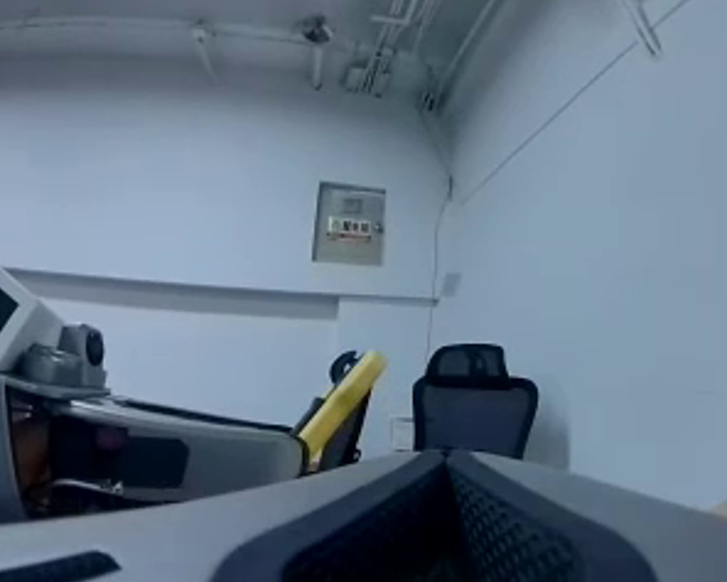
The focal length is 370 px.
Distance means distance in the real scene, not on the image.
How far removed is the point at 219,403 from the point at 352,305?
3.393ft

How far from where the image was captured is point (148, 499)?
136 mm

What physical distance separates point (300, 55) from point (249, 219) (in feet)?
4.105

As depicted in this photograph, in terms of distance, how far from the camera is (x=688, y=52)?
69.2cm

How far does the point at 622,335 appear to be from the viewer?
3.302 ft

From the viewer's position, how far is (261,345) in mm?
2347

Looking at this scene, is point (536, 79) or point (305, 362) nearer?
point (536, 79)

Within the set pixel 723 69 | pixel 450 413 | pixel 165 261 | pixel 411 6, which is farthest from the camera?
pixel 165 261

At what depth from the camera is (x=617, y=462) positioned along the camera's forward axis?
38.64 inches

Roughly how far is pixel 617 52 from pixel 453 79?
5.187 feet

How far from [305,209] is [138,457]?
240.2cm

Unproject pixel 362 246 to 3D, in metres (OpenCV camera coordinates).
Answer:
(-0.013, -0.295, 2.478)

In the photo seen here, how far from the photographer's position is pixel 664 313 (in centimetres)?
84.4

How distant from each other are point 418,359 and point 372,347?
0.321m

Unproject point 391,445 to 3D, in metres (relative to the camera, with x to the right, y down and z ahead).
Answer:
(0.157, 1.008, 2.320)

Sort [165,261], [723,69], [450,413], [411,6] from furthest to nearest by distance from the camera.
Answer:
1. [165,261]
2. [411,6]
3. [450,413]
4. [723,69]

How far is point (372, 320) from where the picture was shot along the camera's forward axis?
7.979ft

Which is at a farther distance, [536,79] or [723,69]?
[536,79]

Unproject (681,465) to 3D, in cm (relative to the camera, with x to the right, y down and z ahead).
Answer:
(86.1, 51.6, 74.0)

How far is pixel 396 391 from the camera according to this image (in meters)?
2.380

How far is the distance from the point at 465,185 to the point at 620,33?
1.393 metres

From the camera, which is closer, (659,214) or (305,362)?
(659,214)

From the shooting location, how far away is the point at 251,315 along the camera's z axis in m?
2.363
